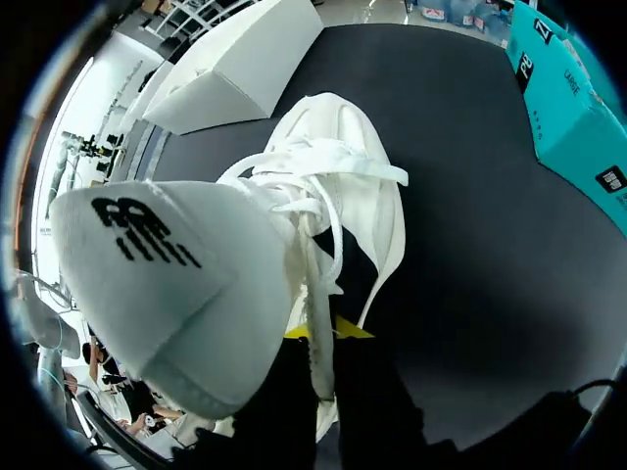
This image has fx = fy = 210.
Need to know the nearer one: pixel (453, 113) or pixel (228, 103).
Pixel (453, 113).
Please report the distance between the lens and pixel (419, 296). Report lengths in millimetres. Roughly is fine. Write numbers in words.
One hundred ninety-five millimetres.
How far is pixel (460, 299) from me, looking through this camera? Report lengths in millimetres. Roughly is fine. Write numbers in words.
One hundred seventy-nine millimetres.
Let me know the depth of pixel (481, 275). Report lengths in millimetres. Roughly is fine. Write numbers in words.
One hundred seventy-three millimetres.
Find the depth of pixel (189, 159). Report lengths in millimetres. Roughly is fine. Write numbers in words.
Three hundred sixty-nine millimetres.
